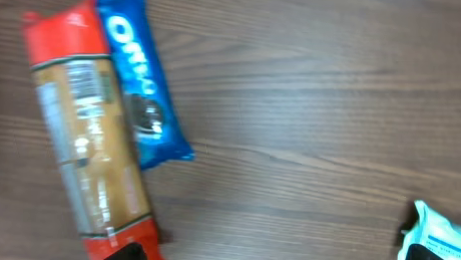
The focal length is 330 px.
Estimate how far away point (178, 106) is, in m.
0.38
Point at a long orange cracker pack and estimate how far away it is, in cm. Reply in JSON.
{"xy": [72, 66], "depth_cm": 32.0}
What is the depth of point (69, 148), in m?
0.32
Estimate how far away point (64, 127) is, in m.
0.32
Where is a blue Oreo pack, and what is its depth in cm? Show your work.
Pixel: (163, 146)
Endpoints: (120, 83), (162, 71)
Span in the image = √((162 − 120)² + (83 − 71)²) = 44 px
Physical span ≈ 4.4 cm
Distance = focal length × physical span / span in the image = 330 × 4.4 / 44 = 33.0 cm
